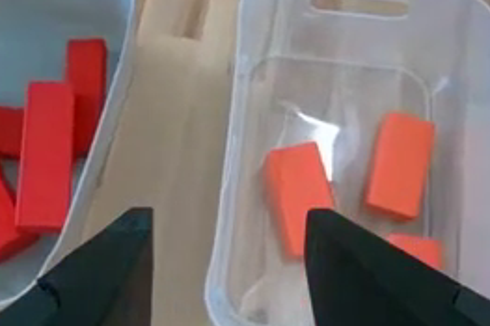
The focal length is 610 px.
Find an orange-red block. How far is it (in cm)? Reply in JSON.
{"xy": [295, 172], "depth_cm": 34.3}
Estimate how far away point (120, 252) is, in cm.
8.5
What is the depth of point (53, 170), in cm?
34.3
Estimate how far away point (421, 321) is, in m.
0.067
